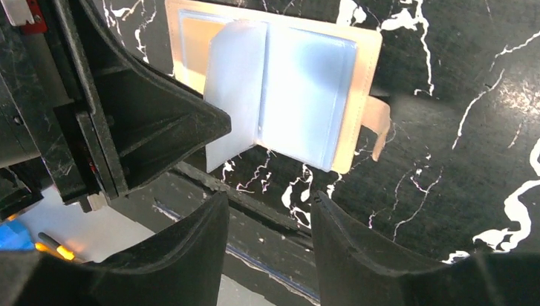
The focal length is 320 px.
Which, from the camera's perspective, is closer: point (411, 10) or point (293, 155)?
point (411, 10)

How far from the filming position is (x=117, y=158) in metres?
0.148

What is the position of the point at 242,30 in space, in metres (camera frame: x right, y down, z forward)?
(-0.018, -0.079, 0.208)

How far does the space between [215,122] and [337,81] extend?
8.2 cm

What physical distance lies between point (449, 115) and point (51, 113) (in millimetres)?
207

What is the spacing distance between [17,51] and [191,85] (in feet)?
0.553

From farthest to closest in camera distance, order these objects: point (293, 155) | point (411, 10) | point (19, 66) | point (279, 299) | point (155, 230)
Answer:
point (155, 230)
point (279, 299)
point (293, 155)
point (411, 10)
point (19, 66)

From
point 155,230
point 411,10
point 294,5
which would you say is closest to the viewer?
point 411,10

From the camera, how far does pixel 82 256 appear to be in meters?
0.619

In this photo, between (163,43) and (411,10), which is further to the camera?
(163,43)

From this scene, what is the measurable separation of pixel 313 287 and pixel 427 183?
0.604 feet

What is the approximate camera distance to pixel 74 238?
590mm

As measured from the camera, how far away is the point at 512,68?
170 mm

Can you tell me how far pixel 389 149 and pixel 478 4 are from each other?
9.9 centimetres

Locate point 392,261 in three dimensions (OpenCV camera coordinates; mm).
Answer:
(27, 24, 69)

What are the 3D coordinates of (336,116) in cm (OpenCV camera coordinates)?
(4.5, -2.5, 21.8)

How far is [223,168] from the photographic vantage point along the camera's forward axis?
12.33 inches

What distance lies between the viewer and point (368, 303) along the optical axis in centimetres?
6.1

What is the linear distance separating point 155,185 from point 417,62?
12.24 inches

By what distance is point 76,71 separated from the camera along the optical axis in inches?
5.06

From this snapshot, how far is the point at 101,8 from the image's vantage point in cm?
28.1

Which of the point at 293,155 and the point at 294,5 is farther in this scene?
the point at 293,155

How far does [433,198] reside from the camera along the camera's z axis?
0.228 metres
